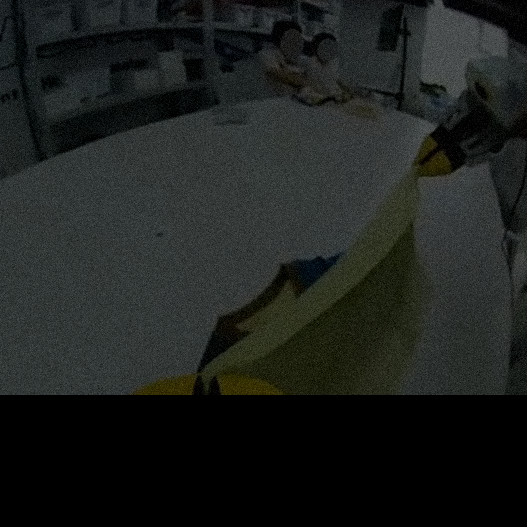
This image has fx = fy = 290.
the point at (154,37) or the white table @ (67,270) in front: the white table @ (67,270)
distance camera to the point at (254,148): 32 in
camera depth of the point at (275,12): 112 in
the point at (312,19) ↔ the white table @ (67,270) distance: 189 in
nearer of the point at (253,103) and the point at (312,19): the point at (253,103)
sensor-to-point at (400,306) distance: 13 in
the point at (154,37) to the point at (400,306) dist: 120 in
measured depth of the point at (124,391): 9 in
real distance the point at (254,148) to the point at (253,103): 26 in
